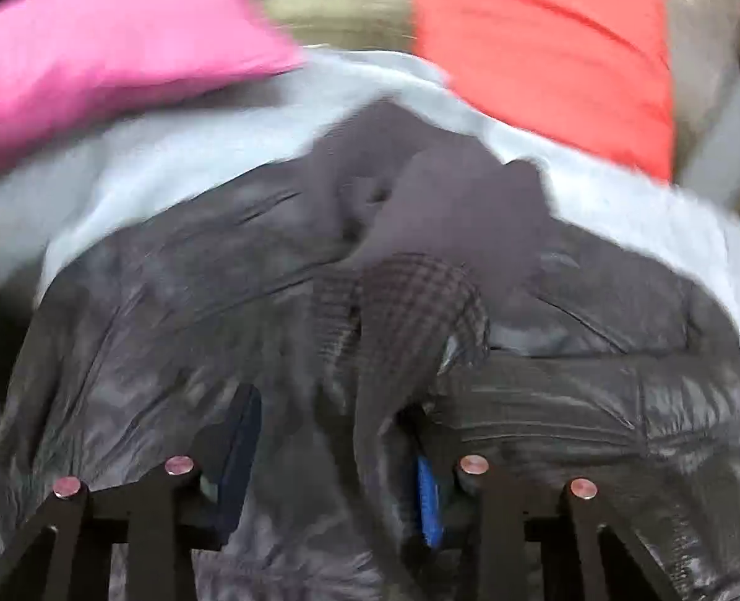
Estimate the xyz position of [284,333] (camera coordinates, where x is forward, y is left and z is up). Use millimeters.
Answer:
(204, 47, -19)

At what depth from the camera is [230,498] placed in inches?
2.76

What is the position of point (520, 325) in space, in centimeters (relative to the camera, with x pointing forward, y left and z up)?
(20.9, -8.8, -1.5)

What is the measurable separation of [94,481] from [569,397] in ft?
0.863

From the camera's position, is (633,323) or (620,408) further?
(633,323)

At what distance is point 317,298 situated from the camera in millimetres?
211

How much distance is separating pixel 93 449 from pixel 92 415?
0.021 m

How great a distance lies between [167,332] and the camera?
202 mm

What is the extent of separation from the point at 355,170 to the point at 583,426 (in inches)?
8.59

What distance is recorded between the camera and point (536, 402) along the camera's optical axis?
0.584ft

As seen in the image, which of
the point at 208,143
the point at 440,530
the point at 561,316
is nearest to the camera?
the point at 440,530

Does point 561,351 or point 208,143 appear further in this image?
point 208,143

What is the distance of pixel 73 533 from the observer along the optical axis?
0.143ft

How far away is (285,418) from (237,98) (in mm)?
257

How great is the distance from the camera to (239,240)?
0.232 metres

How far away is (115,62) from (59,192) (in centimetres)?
14.8

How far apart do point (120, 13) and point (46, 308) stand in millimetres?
250

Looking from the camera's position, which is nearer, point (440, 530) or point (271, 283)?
point (440, 530)

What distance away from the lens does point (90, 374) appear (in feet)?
0.597

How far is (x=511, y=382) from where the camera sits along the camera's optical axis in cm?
18.5

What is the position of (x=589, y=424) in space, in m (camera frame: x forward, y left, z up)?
(0.172, -0.120, -0.066)

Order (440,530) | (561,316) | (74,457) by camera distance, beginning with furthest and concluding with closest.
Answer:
(561,316), (74,457), (440,530)

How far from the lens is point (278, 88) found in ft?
0.934
